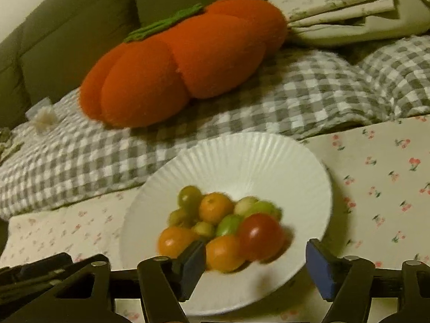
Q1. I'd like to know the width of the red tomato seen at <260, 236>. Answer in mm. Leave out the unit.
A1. 35

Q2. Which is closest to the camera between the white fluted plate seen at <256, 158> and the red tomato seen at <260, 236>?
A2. red tomato

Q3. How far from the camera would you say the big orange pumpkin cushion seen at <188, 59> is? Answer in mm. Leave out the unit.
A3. 322

